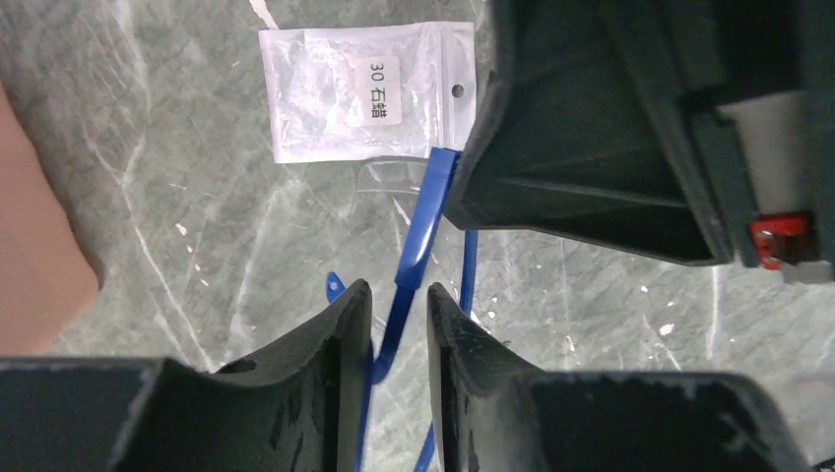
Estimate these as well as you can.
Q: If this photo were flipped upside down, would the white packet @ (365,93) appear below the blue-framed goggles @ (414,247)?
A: yes
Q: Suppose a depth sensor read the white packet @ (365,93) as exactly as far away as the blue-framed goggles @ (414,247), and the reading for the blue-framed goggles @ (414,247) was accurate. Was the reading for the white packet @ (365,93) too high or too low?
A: too low
